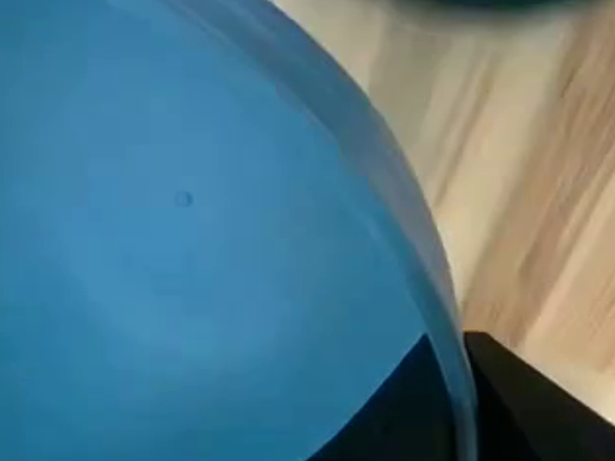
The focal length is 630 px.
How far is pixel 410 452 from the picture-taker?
6.3cm

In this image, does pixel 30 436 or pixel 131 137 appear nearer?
pixel 131 137

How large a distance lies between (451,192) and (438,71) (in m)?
0.042

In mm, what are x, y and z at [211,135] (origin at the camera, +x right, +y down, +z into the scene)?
(-16, -17, 117)

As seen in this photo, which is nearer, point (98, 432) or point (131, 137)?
point (131, 137)

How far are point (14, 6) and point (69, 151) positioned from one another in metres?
0.028

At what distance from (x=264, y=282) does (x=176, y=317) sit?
0.024 metres

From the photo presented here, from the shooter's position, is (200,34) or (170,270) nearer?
(200,34)

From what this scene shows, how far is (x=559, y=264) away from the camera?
0.218 m

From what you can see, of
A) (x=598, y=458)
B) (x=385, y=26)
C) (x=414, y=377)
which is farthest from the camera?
(x=385, y=26)

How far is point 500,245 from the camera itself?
0.732 ft

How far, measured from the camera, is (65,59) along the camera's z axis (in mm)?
115

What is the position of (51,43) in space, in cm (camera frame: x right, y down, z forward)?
(-4.2, -3.1, 11.3)

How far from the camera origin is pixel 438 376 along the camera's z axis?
0.083 m

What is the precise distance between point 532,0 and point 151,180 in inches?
4.40

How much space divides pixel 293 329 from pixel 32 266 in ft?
0.188

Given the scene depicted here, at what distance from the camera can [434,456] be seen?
0.062 metres

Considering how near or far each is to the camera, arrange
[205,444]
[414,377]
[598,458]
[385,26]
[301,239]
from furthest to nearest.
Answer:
[385,26], [205,444], [301,239], [414,377], [598,458]

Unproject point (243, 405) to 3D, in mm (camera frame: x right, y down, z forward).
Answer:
(-14, 38, 141)

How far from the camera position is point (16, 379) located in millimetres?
147

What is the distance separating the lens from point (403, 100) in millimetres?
214

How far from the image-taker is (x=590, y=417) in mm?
69

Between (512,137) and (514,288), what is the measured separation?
0.189ft
